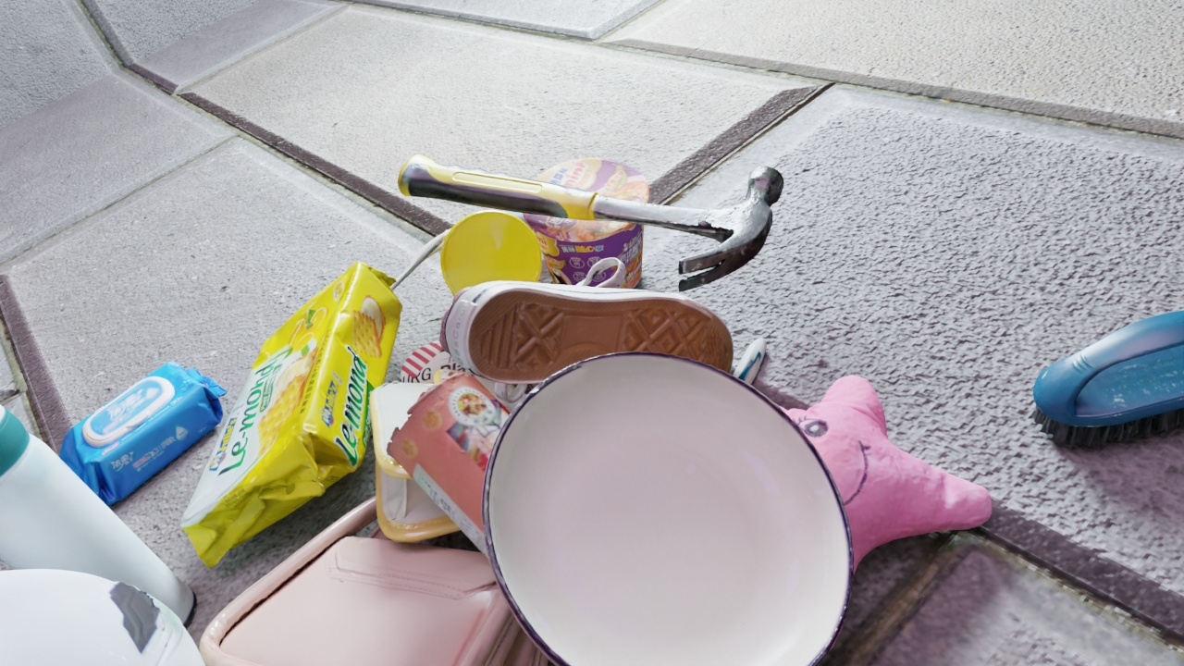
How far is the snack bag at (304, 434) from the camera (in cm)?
69.9
